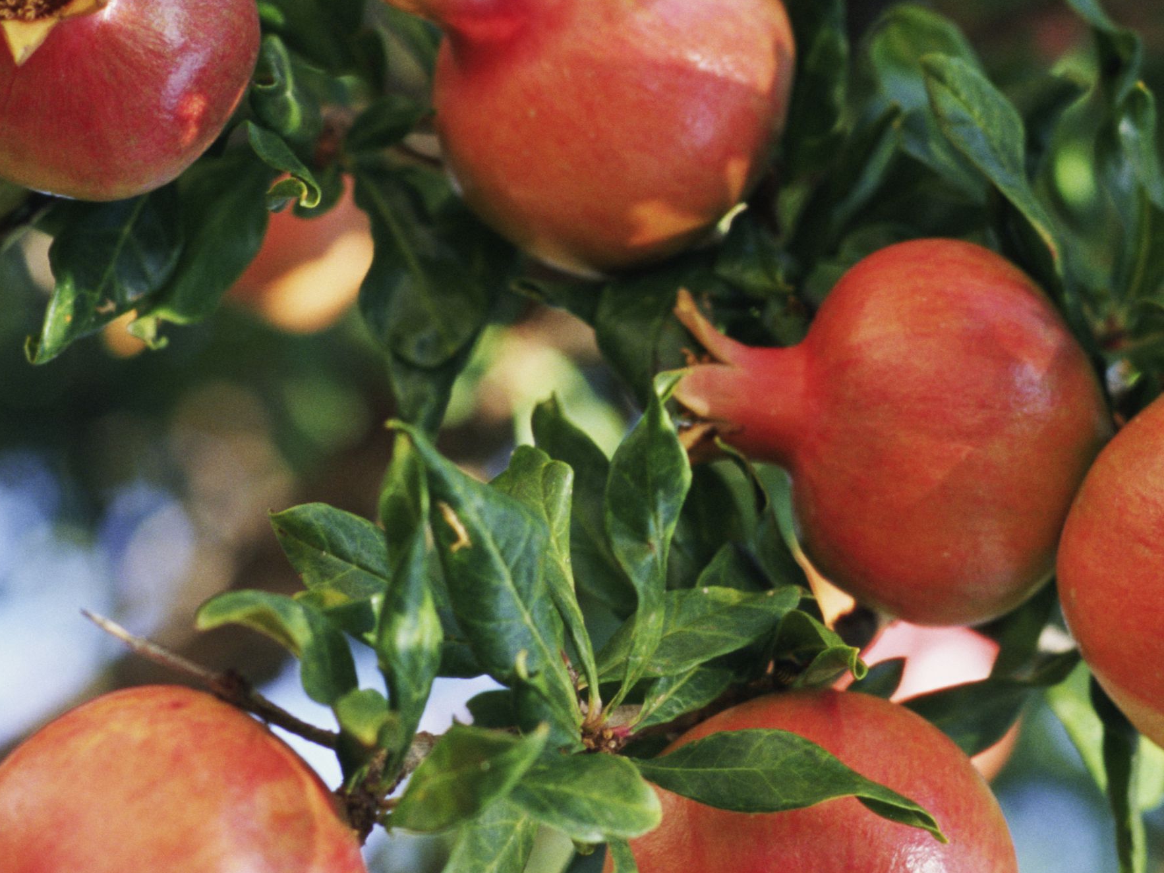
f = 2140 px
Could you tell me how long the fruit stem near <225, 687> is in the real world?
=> close to 0.053 meters
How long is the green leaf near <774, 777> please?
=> I'd guess 0.049 meters.
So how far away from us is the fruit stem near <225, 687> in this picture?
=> About 0.364 meters.
